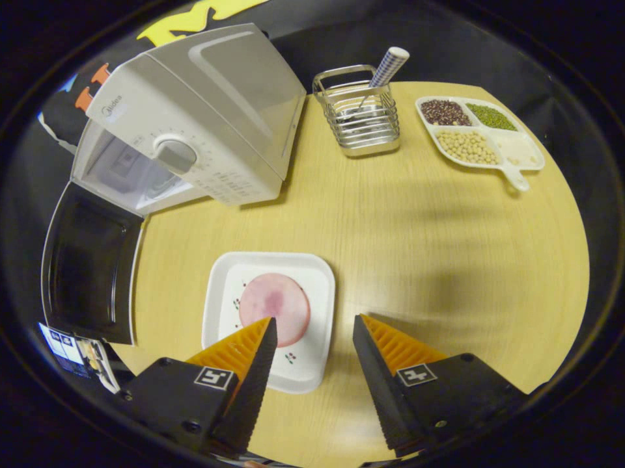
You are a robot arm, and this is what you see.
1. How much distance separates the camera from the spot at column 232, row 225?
approx. 254 millimeters
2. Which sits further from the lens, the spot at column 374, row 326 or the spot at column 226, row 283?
the spot at column 226, row 283
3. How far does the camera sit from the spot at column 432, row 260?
approx. 156 millimeters
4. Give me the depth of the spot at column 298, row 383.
approx. 147 millimeters
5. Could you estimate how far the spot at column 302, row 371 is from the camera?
approx. 152 millimeters
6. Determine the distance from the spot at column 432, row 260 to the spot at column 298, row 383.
approx. 173 millimeters
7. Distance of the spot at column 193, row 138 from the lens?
approx. 126 millimeters
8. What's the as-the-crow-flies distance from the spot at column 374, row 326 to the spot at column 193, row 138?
approx. 202 millimeters
